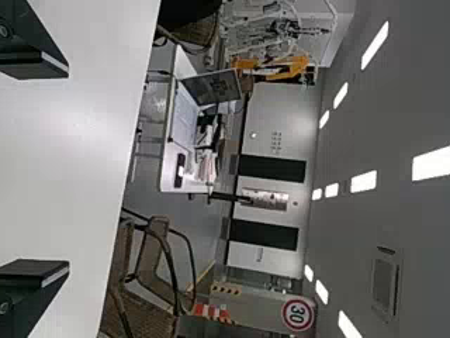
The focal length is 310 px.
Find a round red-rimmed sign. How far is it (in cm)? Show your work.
Position in the image: (296, 311)
Endpoints: (283, 314), (314, 314)
Size in pixels = 314 - 283 = 31 px
Real size ≈ 44.0 cm
Distance = focal length * real size / size in pixels = 310 * 44.0 / 31 = 440.0 cm
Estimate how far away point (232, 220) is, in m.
9.969
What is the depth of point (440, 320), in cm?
258.5
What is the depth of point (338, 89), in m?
7.739
